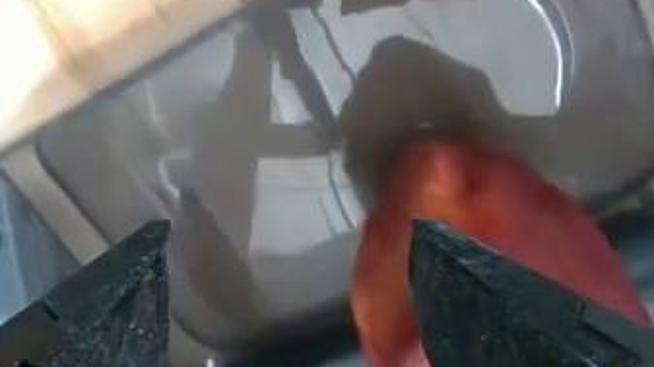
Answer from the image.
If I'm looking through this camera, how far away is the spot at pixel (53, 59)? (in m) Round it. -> I'd estimate 0.18 meters.
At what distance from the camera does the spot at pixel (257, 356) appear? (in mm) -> The camera is 247 millimeters from the spot at pixel (257, 356).
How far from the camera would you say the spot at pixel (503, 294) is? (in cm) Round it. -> Looks like 8 centimeters.
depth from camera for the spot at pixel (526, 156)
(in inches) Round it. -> Somewhere near 8 inches.
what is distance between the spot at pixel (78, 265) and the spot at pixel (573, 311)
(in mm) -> Somewhere around 182 millimeters.
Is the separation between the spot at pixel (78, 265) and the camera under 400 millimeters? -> Yes.
